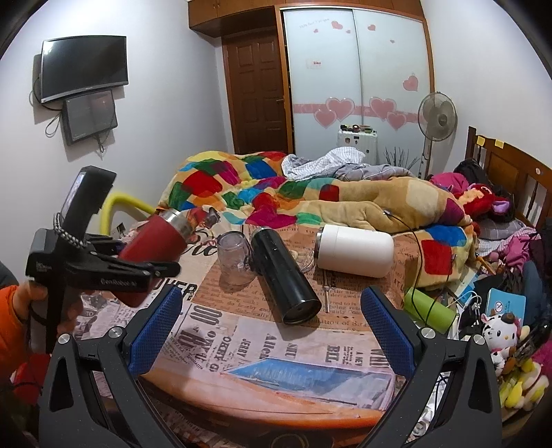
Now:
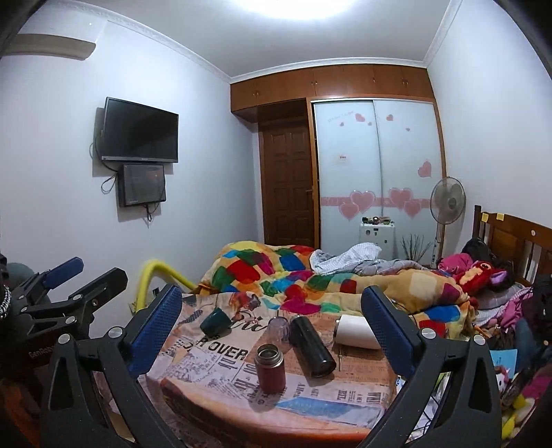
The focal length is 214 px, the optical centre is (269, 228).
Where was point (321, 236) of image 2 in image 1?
[295, 145]
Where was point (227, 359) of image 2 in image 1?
hidden
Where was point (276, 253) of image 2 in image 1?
[242, 160]
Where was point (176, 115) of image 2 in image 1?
[123, 38]
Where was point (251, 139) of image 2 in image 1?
[214, 53]
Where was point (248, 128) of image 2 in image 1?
[210, 43]
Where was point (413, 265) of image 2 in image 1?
[406, 173]
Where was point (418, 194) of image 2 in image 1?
[403, 107]
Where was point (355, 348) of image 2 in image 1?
[348, 276]
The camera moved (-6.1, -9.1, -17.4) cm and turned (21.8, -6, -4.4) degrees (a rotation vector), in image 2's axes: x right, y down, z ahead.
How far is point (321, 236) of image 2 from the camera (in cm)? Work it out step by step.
Match in image 1: (295, 145)
Lens distortion: small
Corrected for the turn = (295, 145) rotated by (-21.8, 6, 4.4) degrees = (319, 232)
Shift in y = 232 − 236 = -4 px, too small to triangulate
Depth by eye ≈ 243.3 cm
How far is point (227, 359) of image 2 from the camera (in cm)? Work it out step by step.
Match in image 1: hidden, so can't triangulate
Depth by eye ≈ 49.0 cm
